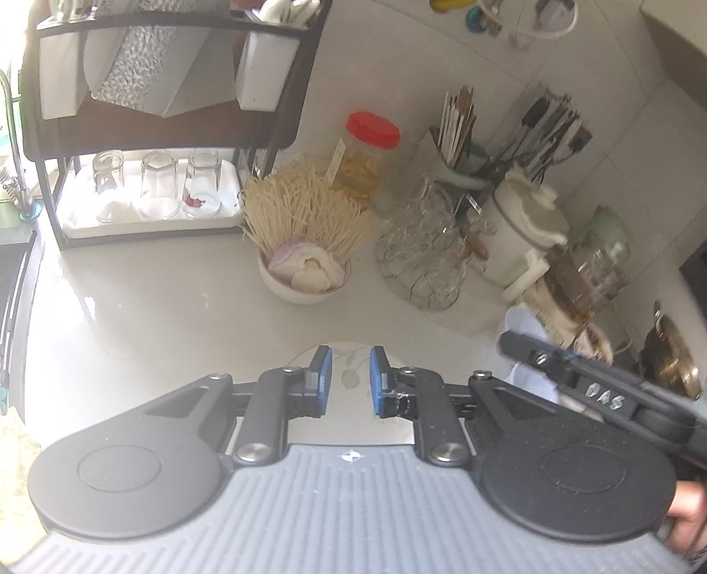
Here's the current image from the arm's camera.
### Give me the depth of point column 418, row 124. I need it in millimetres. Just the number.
583

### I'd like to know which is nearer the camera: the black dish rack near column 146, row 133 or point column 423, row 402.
point column 423, row 402

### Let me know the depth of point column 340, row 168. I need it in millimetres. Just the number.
531

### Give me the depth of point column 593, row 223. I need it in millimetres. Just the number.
806

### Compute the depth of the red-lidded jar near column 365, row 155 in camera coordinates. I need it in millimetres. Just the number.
505

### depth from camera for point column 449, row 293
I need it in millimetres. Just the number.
561

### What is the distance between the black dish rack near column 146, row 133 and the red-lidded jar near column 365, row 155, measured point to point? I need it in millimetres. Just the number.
327

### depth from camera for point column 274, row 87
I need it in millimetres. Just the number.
305

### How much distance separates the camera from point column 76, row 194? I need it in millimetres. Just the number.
337

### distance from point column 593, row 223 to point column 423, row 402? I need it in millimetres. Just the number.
1029

